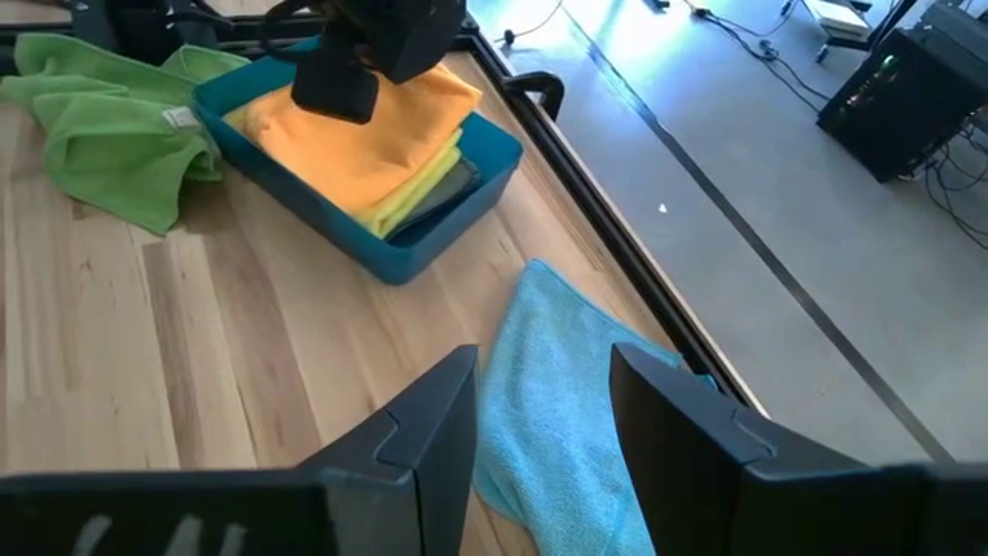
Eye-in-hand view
Tell me if the fingertips are on the left or right side of the folded orange towel located at (363,139) as seen in the image.
Right
What direction should the gripper shift laterally to get closer to the yellow towel located at (414,198)?
Left
